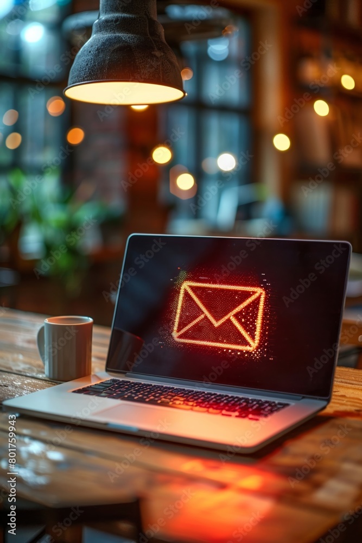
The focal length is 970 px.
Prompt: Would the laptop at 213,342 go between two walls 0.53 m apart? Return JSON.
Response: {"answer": true}

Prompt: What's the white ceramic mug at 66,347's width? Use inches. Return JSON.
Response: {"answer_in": 3.6}

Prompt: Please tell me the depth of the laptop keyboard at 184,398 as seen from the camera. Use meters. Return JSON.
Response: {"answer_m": 1.268}

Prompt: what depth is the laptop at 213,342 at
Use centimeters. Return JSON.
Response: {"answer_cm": 135.3}

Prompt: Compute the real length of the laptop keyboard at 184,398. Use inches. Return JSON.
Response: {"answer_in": 10.9}

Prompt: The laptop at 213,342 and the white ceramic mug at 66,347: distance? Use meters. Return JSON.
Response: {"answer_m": 0.218}

